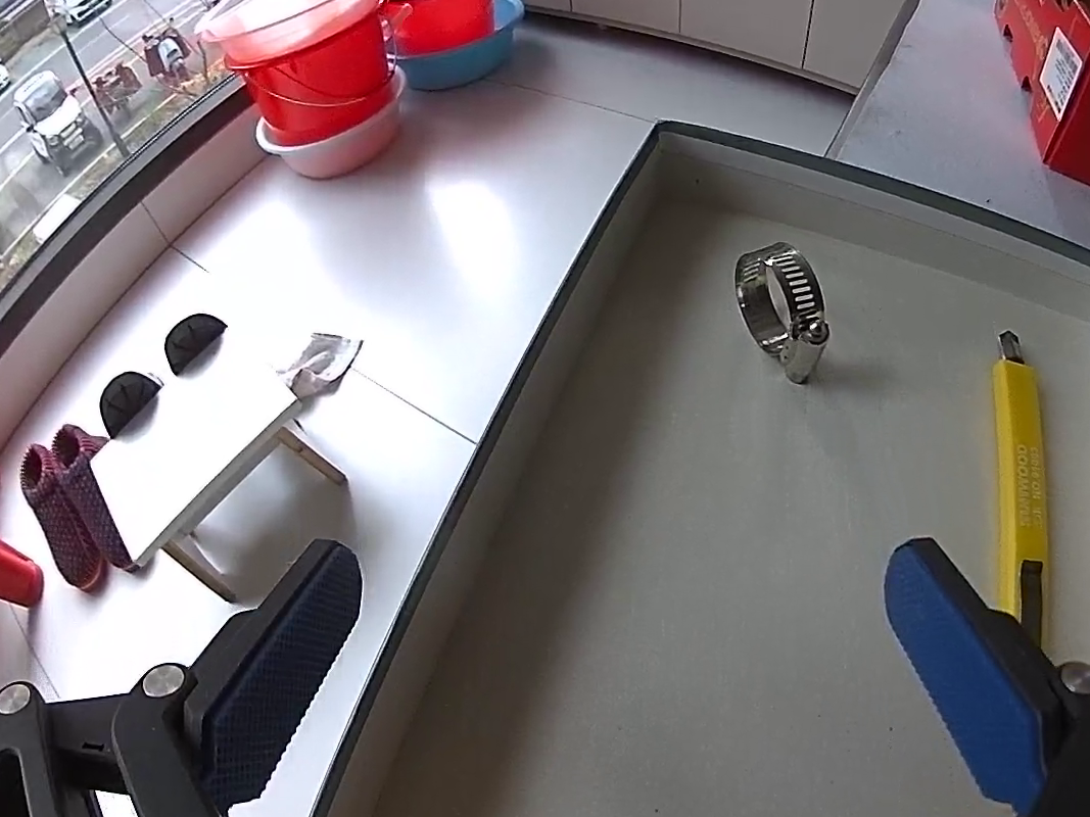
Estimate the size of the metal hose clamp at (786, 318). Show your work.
True span: about 4.5 cm
Edges: (763, 247), (807, 382)
Apparent span = sqrt((807 - 763)^2 + (382 - 247)^2) = 142 px
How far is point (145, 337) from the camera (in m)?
0.923
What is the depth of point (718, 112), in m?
1.202
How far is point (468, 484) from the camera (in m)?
0.150
